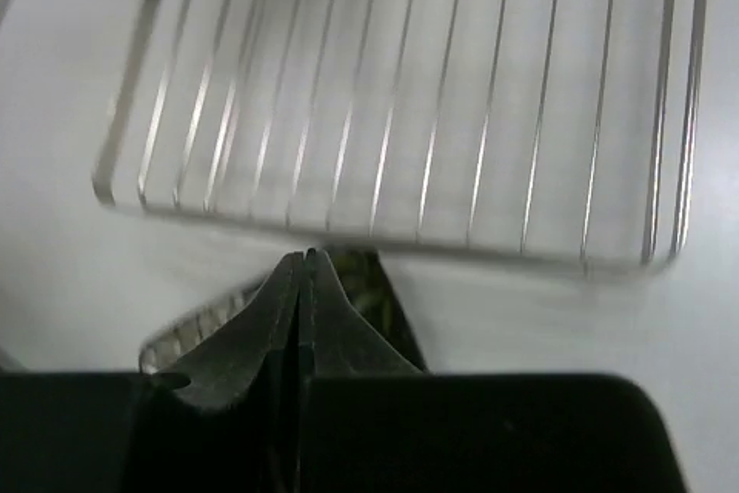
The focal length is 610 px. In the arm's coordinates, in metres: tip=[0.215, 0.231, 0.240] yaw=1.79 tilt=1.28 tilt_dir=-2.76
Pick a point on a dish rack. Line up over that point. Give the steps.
Dish rack: at (476, 93)
Going straight down, the gripper lands at: (513, 346)
Gap right in the image ≈ -0.003 m
Gap up in the image ≈ 0.150 m
Image right, in the arm's axes = (cos(yaw), sin(yaw)) = (cos(1.79), sin(1.79)) = (-0.217, 0.976)
Image up, in the arm's axes = (-sin(yaw), cos(yaw)) = (-0.976, -0.217)
Move = gap right × image right + gap up × image up = -0.003 × (-0.217, 0.976) + 0.150 × (-0.976, -0.217) = (-0.146, -0.035) m
Target = tip + move = (0.215, 0.231) + (-0.146, -0.035) = (0.069, 0.196) m
Length of the move = √((-0.146)² + (-0.035)²) = 0.150 m
Lined up to begin with (within 0.02 m)? 0.150 ≥ 0.02, so no
